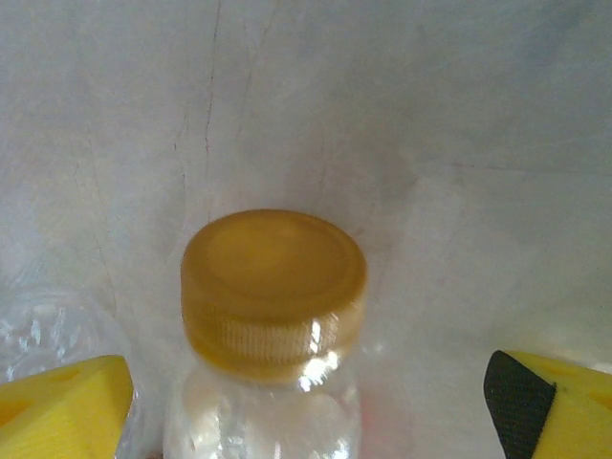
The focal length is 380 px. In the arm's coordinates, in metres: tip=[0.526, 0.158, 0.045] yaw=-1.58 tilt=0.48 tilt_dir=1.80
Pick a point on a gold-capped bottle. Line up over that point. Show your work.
Gold-capped bottle: at (273, 279)
Going straight down, the gripper lands at: (346, 306)
Gap right in the image ≈ -0.003 m
Gap up in the image ≈ 0.033 m
Image right, in the arm's axes = (cos(yaw), sin(yaw)) = (cos(-1.58), sin(-1.58)) = (-0.009, -1.000)
Image up, in the arm's axes = (-sin(yaw), cos(yaw)) = (1.000, -0.009)
Move = gap right × image right + gap up × image up = -0.003 × (-0.009, -1.000) + 0.033 × (1.000, -0.009) = (0.033, 0.003) m
Goal = tip + move = (0.526, 0.158) + (0.033, 0.003) = (0.559, 0.161) m
Distance to move = √(0.033² + 0.003²) = 0.033 m
Lined up already (within 0.02 m)? 0.033 ≥ 0.02, so no
